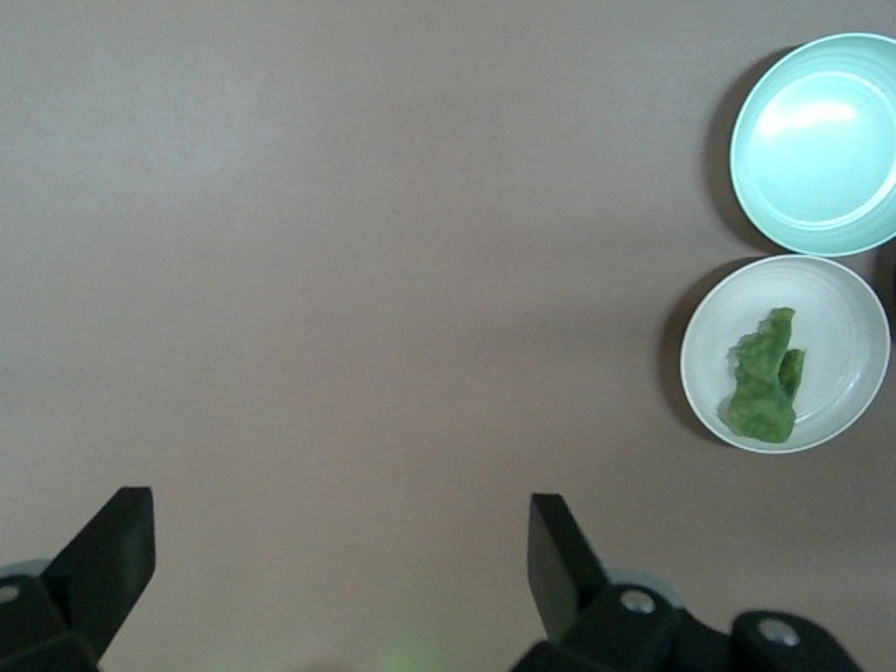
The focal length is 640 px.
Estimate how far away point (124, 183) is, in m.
0.613
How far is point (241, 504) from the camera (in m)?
0.669
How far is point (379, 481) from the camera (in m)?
0.662
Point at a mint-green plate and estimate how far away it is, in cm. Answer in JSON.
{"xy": [817, 137], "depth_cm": 58.8}
